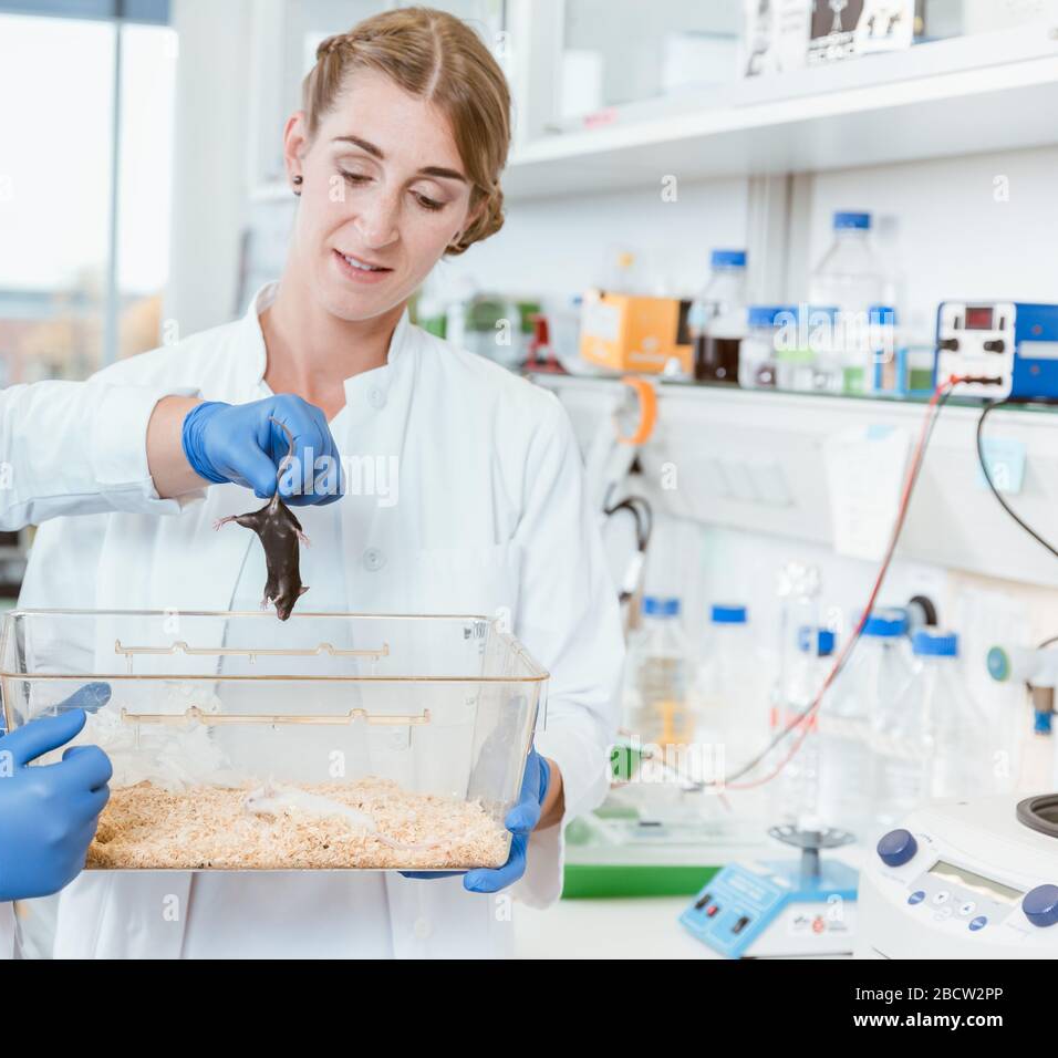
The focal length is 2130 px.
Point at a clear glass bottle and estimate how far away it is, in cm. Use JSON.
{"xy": [861, 724], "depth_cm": 225.7}
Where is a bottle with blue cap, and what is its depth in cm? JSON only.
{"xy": [852, 298], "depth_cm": 228.4}
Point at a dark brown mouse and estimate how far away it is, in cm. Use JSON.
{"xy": [277, 541], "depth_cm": 162.5}
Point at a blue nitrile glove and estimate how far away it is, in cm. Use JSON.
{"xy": [16, 813], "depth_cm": 143.7}
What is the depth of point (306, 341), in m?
1.862
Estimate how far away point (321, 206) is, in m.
1.758
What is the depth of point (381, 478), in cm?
181.2
